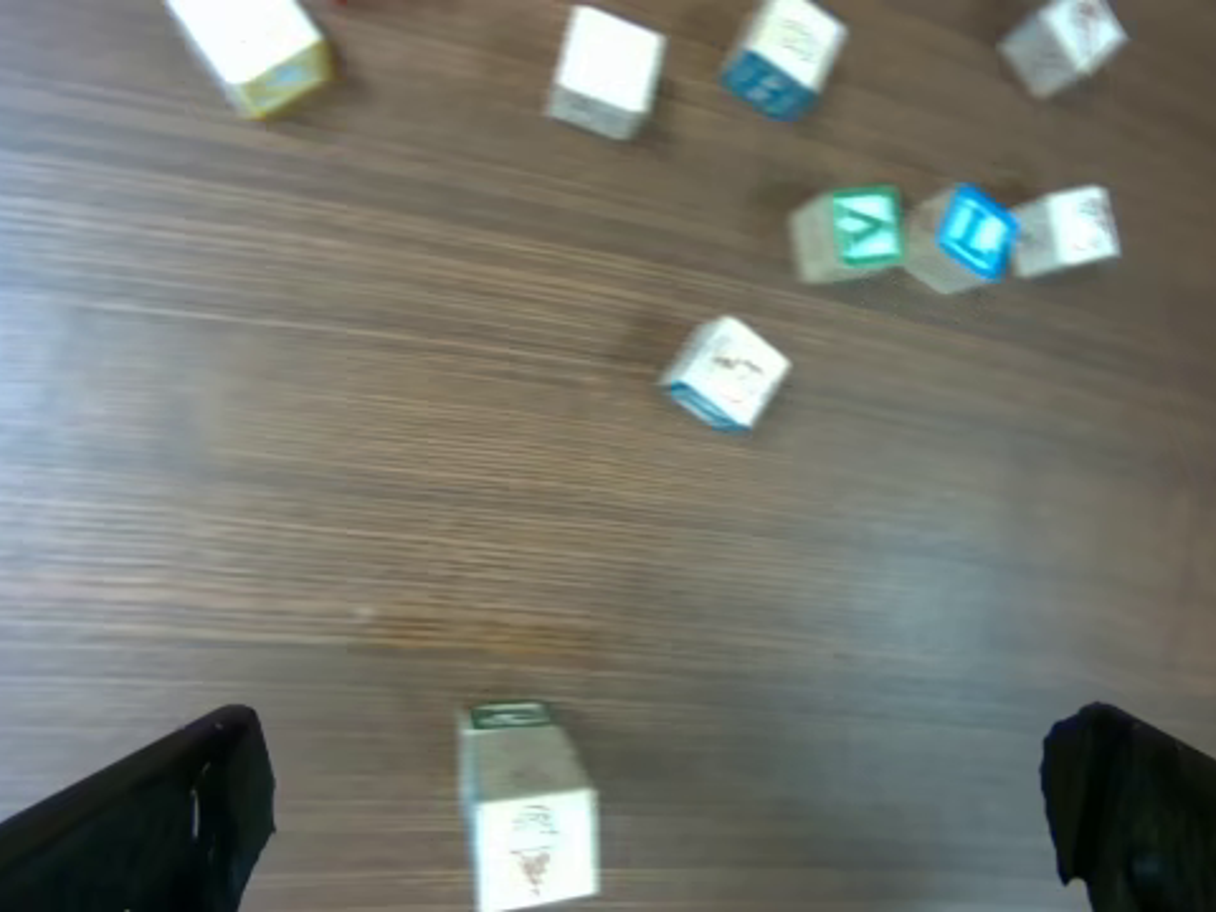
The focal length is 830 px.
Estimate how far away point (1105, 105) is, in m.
0.39
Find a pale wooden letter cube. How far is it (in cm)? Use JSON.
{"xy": [606, 77], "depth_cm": 28.3}
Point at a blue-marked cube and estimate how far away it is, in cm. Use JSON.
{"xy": [961, 226], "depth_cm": 32.6}
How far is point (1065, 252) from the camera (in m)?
0.34
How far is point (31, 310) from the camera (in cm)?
25.7
